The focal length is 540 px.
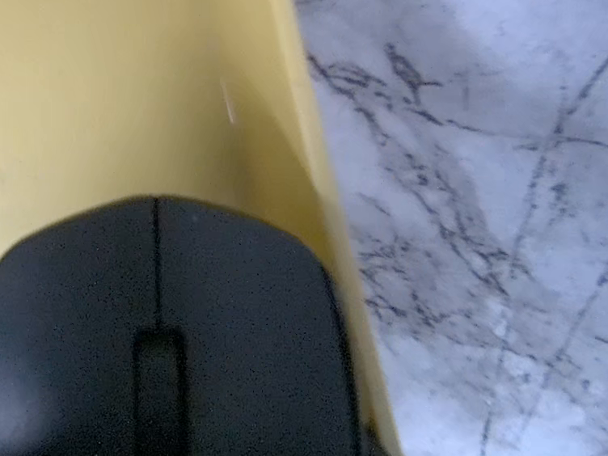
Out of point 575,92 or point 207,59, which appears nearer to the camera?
point 207,59

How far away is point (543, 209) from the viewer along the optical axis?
0.551 feet

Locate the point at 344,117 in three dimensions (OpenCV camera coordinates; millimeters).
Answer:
(9, -27, 146)

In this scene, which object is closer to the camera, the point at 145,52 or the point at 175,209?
the point at 175,209

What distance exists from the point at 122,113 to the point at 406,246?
81 mm

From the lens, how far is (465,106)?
15.6 centimetres

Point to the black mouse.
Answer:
(155, 426)

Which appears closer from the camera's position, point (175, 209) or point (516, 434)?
point (175, 209)

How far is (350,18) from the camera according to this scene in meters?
0.142

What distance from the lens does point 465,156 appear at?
15.9 centimetres

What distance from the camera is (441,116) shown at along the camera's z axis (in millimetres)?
155

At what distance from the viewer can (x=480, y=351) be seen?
169 millimetres

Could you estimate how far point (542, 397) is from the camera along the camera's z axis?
177 millimetres

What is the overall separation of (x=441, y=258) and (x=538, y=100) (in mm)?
46

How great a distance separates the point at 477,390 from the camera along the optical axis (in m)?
0.170

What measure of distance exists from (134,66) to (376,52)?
62mm

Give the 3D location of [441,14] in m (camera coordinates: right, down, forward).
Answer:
(0.034, -0.052, 0.150)

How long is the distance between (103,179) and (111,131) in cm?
1.1
